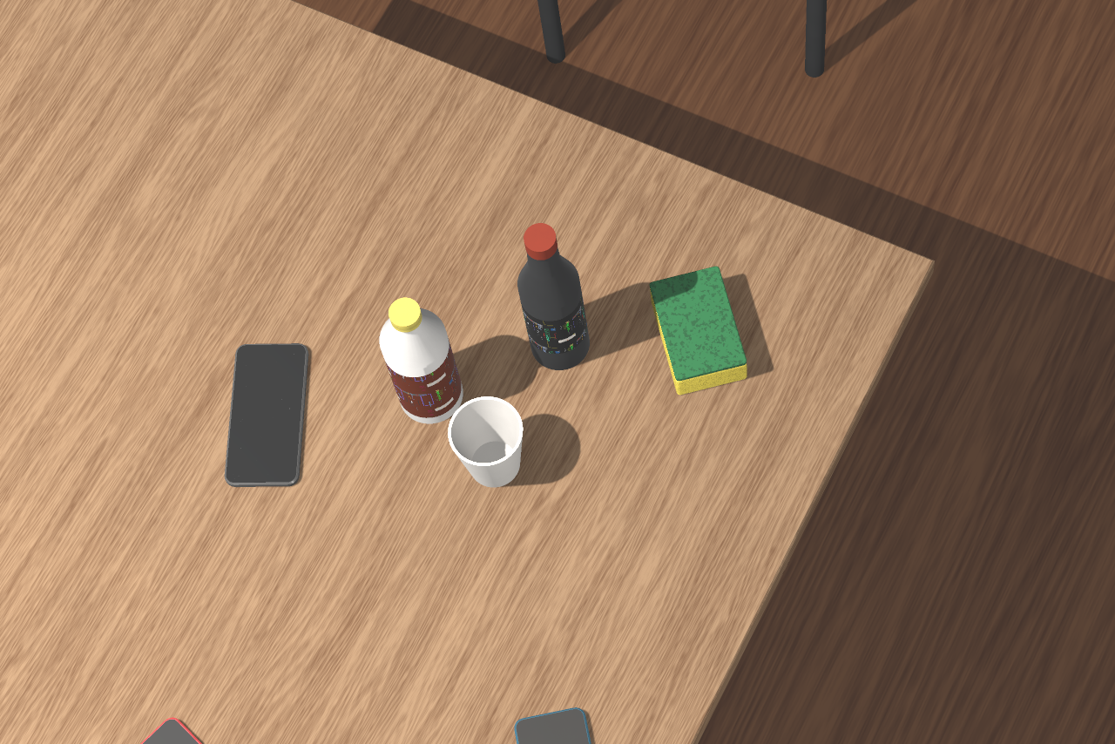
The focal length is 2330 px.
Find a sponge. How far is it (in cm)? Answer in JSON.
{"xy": [698, 330], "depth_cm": 230.9}
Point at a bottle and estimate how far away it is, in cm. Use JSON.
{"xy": [552, 302], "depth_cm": 221.6}
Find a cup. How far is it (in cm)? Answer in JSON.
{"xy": [488, 440], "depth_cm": 231.4}
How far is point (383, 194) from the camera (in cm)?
244.9
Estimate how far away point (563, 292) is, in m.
2.212
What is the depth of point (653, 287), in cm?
233.3
